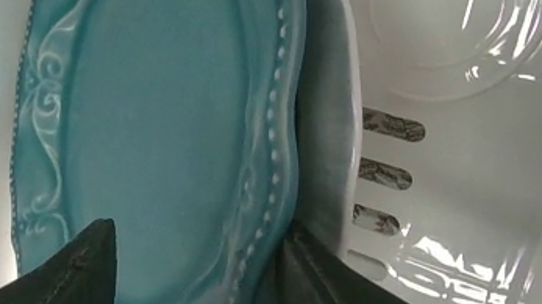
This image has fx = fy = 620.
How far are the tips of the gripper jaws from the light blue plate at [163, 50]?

Approx. 73 mm.

